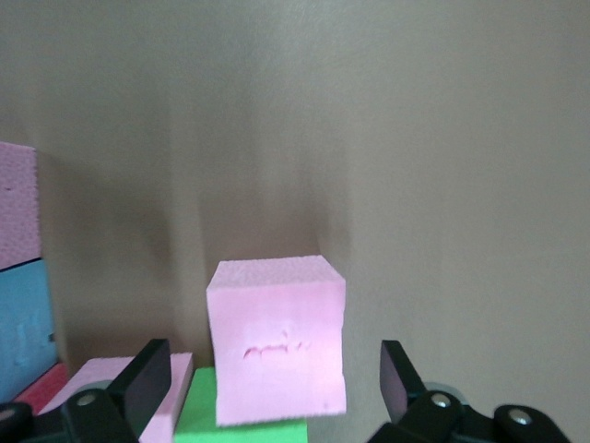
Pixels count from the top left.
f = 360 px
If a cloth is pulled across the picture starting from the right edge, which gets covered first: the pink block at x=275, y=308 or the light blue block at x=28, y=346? The pink block.
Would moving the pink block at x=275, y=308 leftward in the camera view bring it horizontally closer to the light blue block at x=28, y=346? Yes.
